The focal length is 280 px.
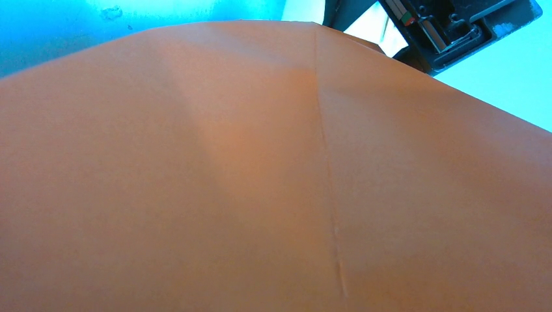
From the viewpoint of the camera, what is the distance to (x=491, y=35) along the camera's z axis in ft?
0.508

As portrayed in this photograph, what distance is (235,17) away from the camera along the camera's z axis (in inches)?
8.60

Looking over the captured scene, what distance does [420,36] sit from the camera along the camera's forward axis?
154 mm

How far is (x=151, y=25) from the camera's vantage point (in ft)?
0.570

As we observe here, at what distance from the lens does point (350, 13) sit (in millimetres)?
210

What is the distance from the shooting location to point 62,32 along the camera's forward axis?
0.140 metres

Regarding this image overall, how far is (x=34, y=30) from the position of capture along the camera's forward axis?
132 mm

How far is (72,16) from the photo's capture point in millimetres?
141

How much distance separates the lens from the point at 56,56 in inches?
5.61
